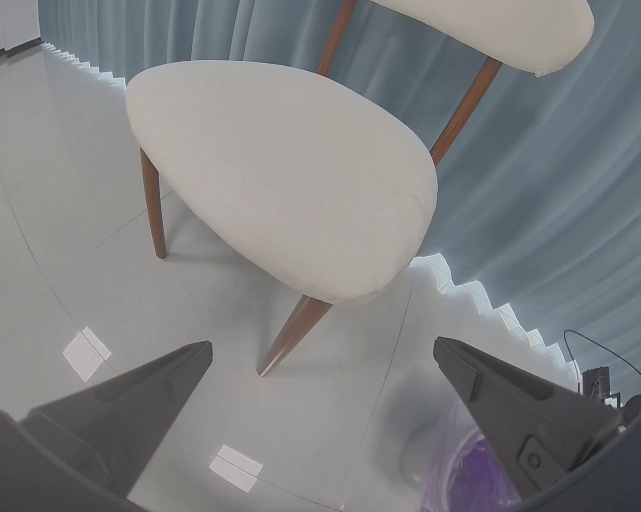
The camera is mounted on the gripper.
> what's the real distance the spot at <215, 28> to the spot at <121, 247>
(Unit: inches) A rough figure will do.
I'd say 27 inches.
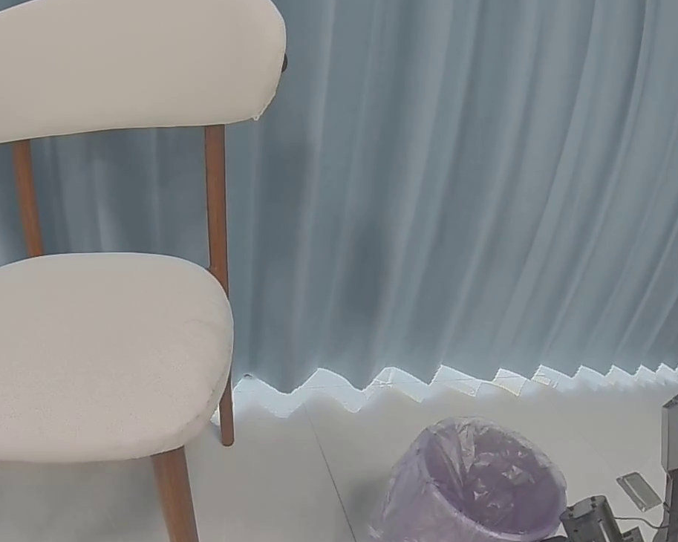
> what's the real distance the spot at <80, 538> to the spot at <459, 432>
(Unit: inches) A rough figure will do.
I'd say 26 inches.
